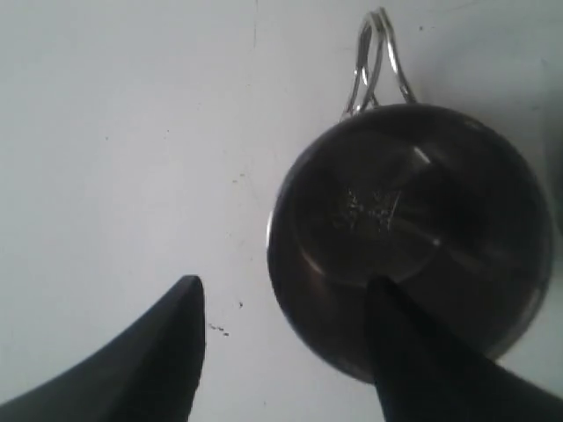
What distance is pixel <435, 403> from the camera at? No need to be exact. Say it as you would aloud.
three inches

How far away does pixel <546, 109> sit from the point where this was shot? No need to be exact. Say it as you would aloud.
eight inches

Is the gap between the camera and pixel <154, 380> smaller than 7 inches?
yes

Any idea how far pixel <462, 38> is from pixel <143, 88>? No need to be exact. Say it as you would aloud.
six inches

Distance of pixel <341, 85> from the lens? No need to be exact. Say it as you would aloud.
eight inches

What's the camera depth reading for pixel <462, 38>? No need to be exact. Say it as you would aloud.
eight inches

